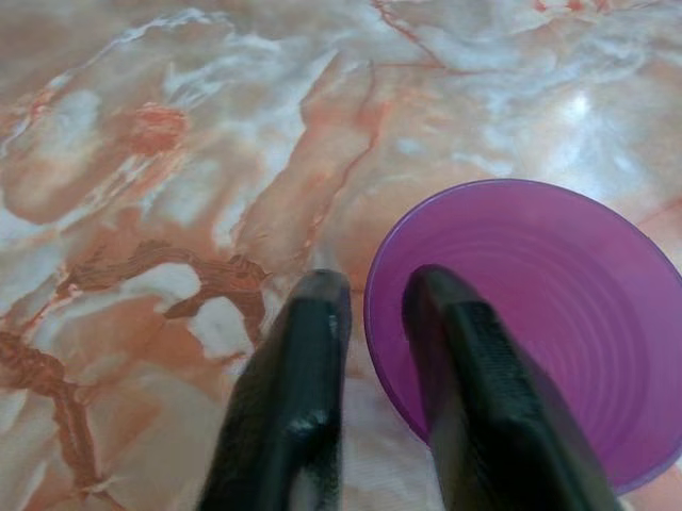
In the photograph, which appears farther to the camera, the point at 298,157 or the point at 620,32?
the point at 620,32

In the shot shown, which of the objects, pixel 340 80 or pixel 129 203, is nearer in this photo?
pixel 129 203

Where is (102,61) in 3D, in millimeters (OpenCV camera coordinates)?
(-155, -125, 278)

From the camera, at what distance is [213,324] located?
0.599ft

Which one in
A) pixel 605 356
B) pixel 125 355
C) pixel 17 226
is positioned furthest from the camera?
pixel 17 226

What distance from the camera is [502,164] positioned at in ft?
0.724

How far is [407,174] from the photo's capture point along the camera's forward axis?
220 mm

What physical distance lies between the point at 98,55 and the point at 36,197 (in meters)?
0.115

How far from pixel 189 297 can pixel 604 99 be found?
245 millimetres

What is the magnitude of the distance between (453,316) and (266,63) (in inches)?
9.63

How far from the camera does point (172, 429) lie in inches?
6.37

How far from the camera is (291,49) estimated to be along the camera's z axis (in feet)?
0.905

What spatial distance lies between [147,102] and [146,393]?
173 millimetres

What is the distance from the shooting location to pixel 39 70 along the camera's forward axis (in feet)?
0.904

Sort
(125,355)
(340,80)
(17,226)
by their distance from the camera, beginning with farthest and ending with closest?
(340,80), (17,226), (125,355)

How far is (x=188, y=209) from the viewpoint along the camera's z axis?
0.214 metres

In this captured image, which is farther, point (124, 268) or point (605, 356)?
point (124, 268)

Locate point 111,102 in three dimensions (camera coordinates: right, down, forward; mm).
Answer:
(-139, -91, 257)

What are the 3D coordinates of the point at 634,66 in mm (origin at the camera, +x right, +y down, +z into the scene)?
(172, -112, 256)

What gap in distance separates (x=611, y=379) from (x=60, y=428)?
0.633 feet

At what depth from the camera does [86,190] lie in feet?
0.735

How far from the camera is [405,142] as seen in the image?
231 millimetres

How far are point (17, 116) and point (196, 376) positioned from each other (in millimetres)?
205
